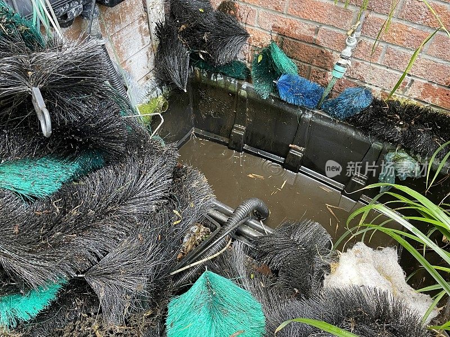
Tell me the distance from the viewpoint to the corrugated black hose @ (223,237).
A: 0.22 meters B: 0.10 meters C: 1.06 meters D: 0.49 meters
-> C
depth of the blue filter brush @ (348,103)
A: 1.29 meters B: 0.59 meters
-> A
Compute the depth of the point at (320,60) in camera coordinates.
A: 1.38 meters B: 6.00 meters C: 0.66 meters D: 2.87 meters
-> A
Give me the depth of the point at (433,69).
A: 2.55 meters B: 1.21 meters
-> B
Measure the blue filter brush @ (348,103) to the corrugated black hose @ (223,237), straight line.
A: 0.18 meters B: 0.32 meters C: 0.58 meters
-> C
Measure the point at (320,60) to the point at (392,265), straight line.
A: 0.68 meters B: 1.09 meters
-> A
